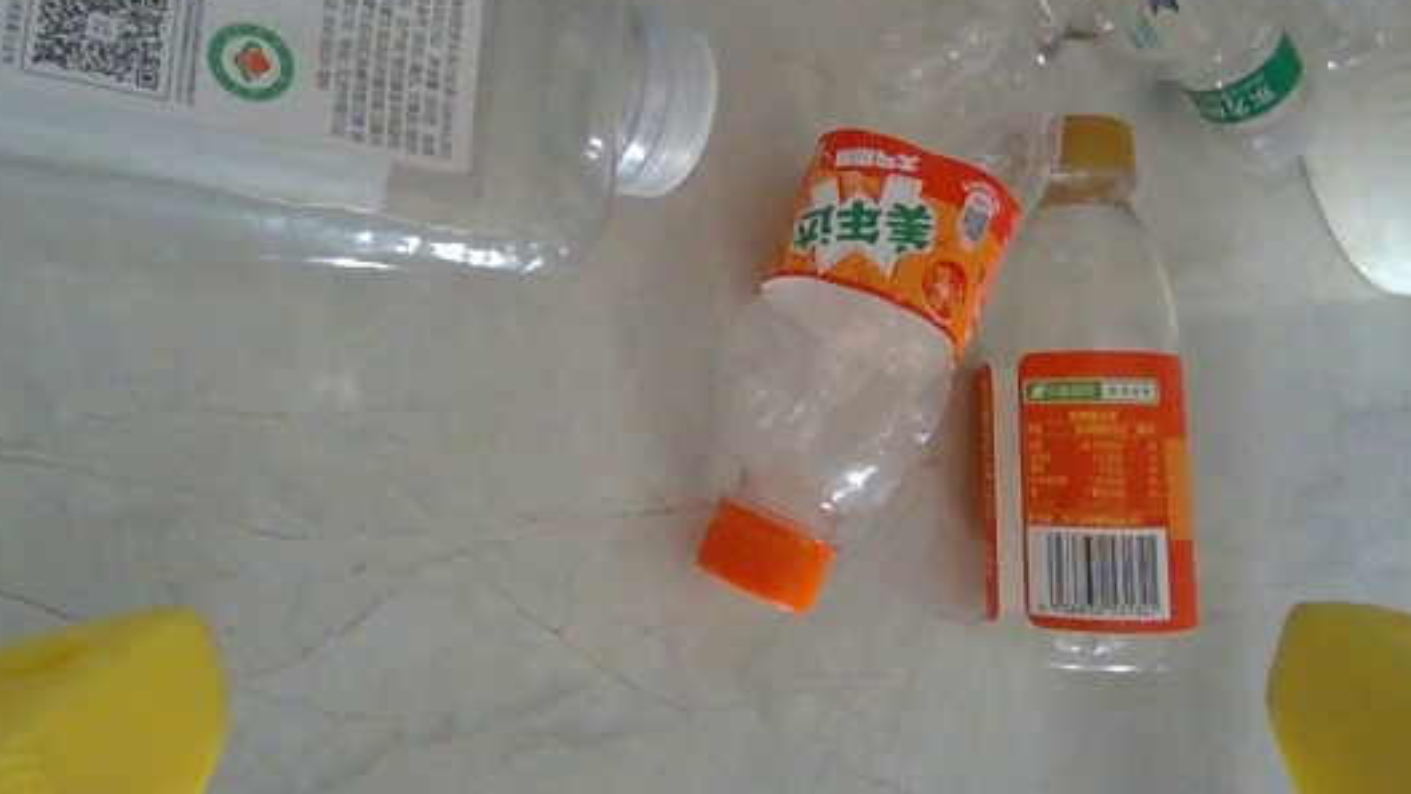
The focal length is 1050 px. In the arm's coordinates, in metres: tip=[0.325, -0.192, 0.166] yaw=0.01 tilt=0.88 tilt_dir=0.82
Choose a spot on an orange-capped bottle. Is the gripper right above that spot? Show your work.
Orange-capped bottle: at (845, 372)
Spot straight below the gripper: (268, 528)
Error right in the image ~ 0.109 m
Error up in the image ~ 0.031 m
Image right, in the arm's axes = (cos(yaw), sin(yaw)) = (cos(0.01), sin(0.01)) = (1.000, 0.010)
Image up, in the arm's axes = (-sin(yaw), cos(yaw)) = (-0.010, 1.000)
Move = error right * image right + error up * image up = 0.109 * (1.000, 0.010) + 0.031 * (-0.010, 1.000) = (0.109, 0.032) m
New position = tip + move = (0.325, -0.192) + (0.109, 0.032) = (0.434, -0.160) m
Distance to move = sqrt(0.109**2 + 0.032**2) = 0.114 m
Lined up (within 0.02 m)? 0.114 >= 0.02, so no
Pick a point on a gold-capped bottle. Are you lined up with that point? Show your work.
Gold-capped bottle: at (1099, 453)
Spot straight below the gripper: (268, 528)
Error right in the image ~ 0.197 m
Error up in the image ~ 0.010 m
Image right, in the arm's axes = (cos(yaw), sin(yaw)) = (cos(0.01), sin(0.01)) = (1.000, 0.010)
Image up, in the arm's axes = (-sin(yaw), cos(yaw)) = (-0.010, 1.000)
Move = error right * image right + error up * image up = 0.197 * (1.000, 0.010) + 0.010 * (-0.010, 1.000) = (0.197, 0.012) m
New position = tip + move = (0.325, -0.192) + (0.197, 0.012) = (0.522, -0.180) m
Distance to move = sqrt(0.197**2 + 0.012**2) = 0.197 m
Lined up (within 0.02 m)? 0.197 >= 0.02, so no
